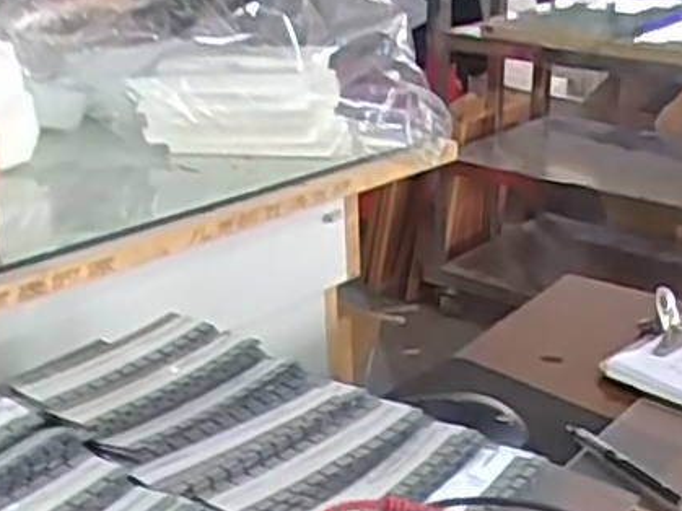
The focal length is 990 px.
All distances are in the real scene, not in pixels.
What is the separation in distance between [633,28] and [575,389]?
5.335 ft

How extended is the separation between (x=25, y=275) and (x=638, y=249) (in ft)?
7.913

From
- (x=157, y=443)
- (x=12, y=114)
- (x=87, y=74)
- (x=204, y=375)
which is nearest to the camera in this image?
(x=157, y=443)

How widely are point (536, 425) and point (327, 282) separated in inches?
13.86

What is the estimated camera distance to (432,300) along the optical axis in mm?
2705

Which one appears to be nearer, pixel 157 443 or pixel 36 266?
pixel 157 443

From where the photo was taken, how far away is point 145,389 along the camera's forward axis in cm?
60.1

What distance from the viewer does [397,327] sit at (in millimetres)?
2630

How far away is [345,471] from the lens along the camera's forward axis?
52.3 cm

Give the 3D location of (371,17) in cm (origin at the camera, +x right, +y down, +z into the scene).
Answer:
(3.1, -23.7, 99.4)

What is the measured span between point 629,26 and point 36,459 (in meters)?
2.012

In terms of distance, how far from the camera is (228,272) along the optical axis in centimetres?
104.9

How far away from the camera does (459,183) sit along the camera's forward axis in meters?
2.447

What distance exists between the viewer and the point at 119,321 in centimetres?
109.3

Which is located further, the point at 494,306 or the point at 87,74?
the point at 494,306

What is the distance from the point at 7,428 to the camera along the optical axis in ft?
1.857

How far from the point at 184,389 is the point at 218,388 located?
0.020 meters

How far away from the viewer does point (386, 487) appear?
502 millimetres

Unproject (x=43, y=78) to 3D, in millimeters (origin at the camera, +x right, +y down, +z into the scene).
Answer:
(-287, -171, 1003)

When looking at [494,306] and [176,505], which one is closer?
[176,505]

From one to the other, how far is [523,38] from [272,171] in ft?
5.028

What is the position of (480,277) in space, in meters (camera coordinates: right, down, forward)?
(0.371, 0.058, 2.613)

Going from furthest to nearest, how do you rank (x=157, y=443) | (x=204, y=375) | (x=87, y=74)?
1. (x=87, y=74)
2. (x=204, y=375)
3. (x=157, y=443)
